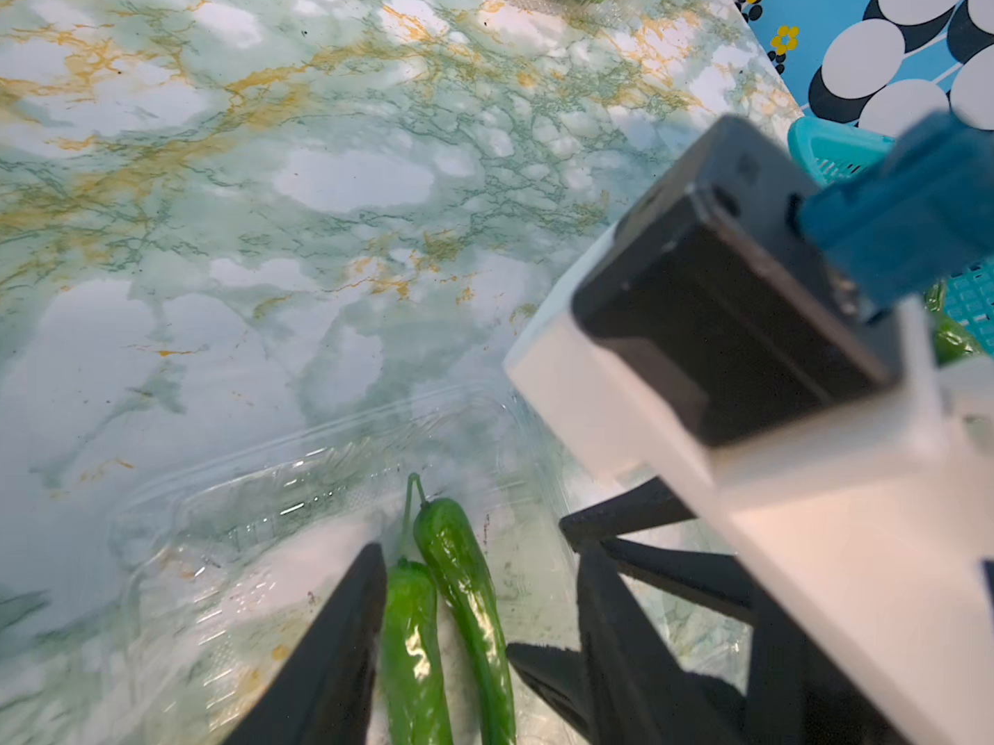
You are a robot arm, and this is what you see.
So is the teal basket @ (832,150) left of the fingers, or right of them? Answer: Right.
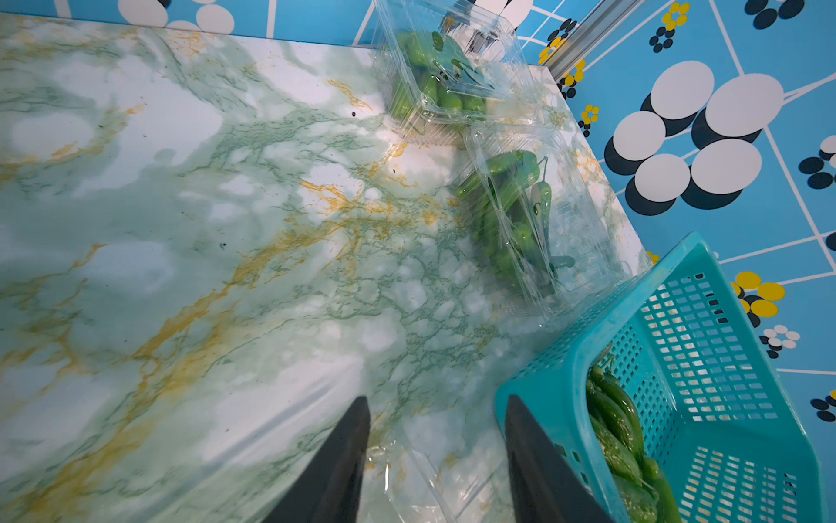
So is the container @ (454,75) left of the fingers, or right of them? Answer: Right.
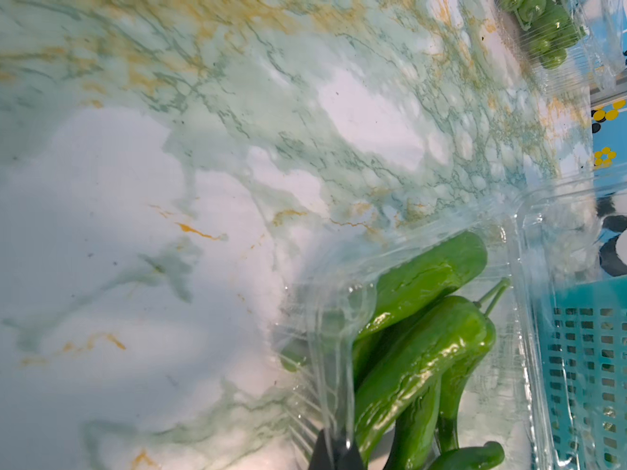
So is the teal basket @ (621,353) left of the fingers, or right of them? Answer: Right.
